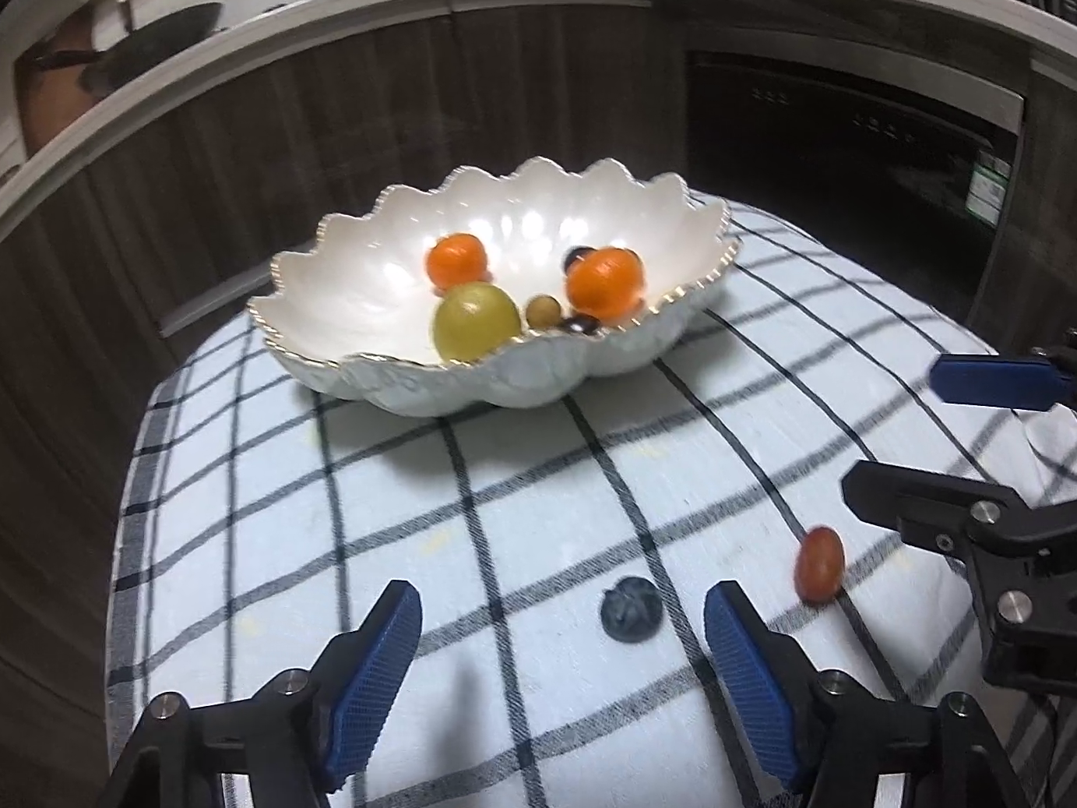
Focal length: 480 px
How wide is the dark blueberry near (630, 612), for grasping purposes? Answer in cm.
2.1 cm
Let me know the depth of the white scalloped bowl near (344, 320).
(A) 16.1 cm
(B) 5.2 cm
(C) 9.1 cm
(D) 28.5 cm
D
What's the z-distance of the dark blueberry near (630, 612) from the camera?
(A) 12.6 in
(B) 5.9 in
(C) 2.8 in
B
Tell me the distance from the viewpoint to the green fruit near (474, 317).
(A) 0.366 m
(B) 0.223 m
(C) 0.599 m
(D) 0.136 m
B
